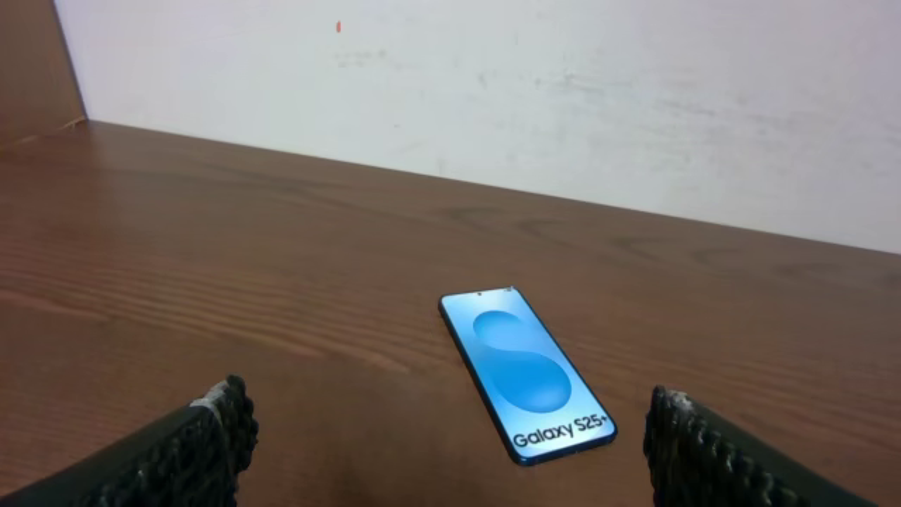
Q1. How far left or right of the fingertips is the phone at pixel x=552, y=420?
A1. right 6 cm

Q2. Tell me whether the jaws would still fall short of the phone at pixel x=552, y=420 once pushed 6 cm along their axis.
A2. yes

